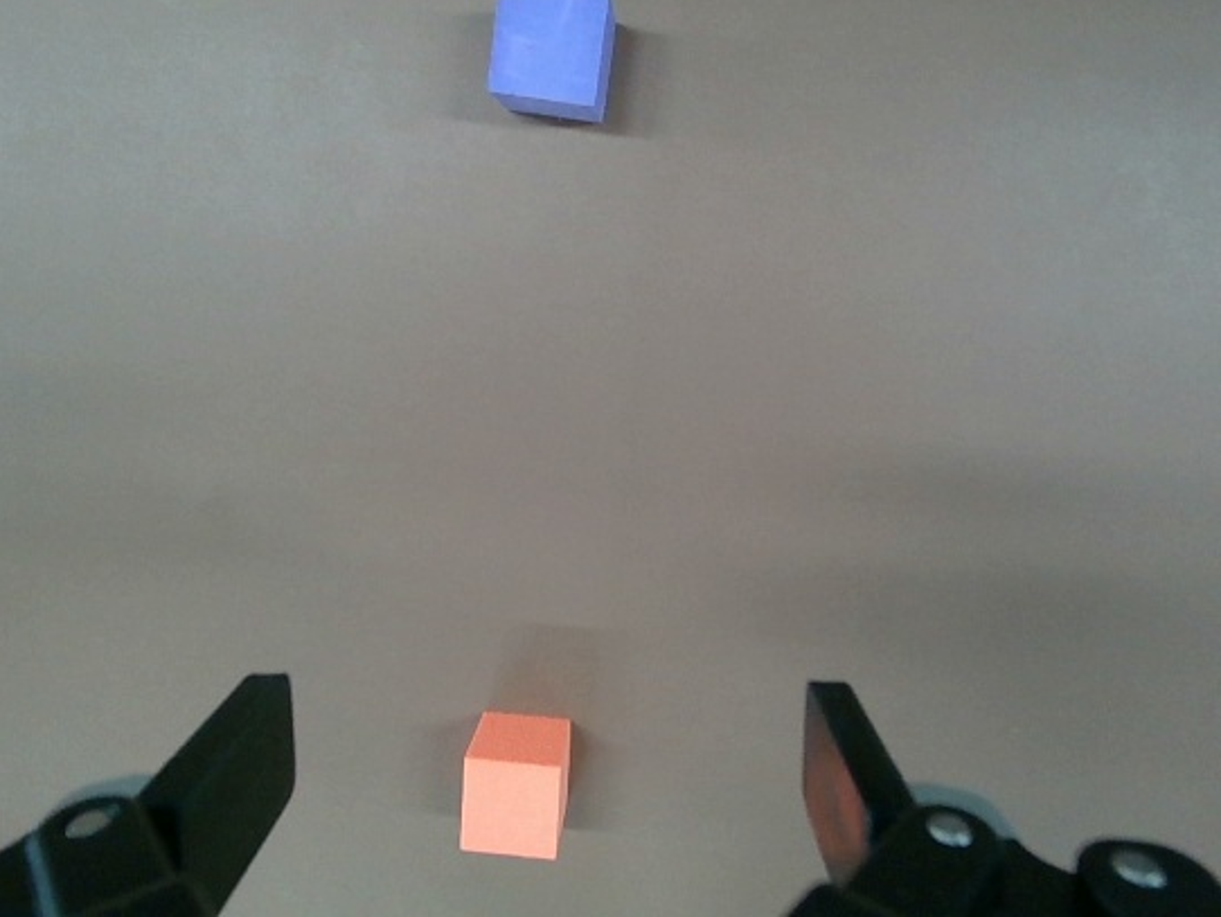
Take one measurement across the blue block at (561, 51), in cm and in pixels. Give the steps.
Real span ≈ 6.3 cm
Edges: (494, 43), (610, 57)
Apparent span = √((610 - 494)² + (57 - 43)²) = 117 px
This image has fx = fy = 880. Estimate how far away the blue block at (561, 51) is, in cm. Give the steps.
Depth = focal length × real span / apparent span = 880 × 6.3 / 117 = 47.4 cm
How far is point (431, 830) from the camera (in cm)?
60.5
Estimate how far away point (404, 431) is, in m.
0.565
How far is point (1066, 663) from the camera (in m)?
0.563
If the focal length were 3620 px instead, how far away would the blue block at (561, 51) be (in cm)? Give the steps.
Depth = focal length × real span / apparent span = 3620 × 6.3 / 117 = 194.9 cm
